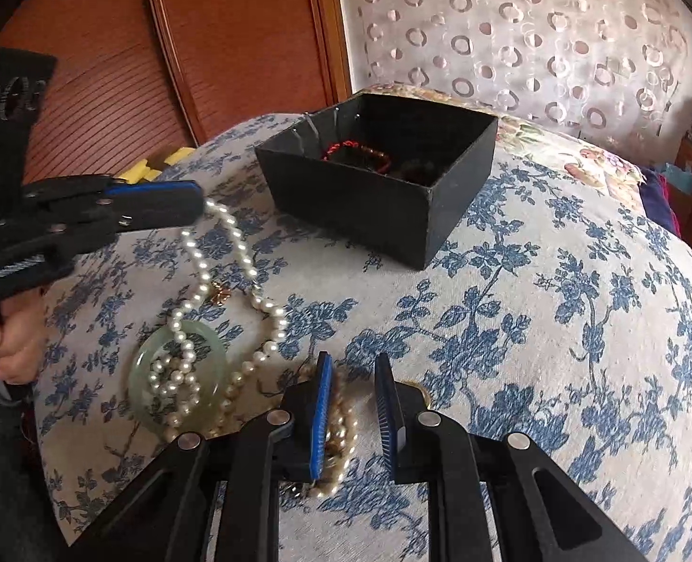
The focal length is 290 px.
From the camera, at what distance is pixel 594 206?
0.180 metres

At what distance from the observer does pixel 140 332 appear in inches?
6.54

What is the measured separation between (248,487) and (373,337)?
100 mm

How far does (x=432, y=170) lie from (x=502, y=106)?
1.934 m

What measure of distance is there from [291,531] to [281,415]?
0.220 ft

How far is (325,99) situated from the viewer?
1196mm

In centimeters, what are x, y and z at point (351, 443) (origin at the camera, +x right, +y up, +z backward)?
(0.2, -6.7, -10.8)

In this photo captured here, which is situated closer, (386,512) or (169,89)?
(386,512)

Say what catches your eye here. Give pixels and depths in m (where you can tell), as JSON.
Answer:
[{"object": "pale green jade ring", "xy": [142, 373]}, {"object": "blue floral cover", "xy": [567, 325], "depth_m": 0.125}, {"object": "pearl necklace", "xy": [240, 255]}, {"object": "cream bead strand", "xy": [343, 426]}]

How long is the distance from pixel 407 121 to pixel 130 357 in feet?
0.921

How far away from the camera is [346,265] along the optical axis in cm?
17.4

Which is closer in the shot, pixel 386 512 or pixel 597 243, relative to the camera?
pixel 386 512

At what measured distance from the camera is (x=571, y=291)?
13.7 centimetres

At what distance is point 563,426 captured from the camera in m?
0.094

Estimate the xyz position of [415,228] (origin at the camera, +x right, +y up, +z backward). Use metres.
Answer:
(0.034, 0.026, -0.140)

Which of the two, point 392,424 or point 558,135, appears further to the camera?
point 558,135

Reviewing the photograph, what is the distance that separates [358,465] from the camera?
10.4 cm

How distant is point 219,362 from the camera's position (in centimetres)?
14.4
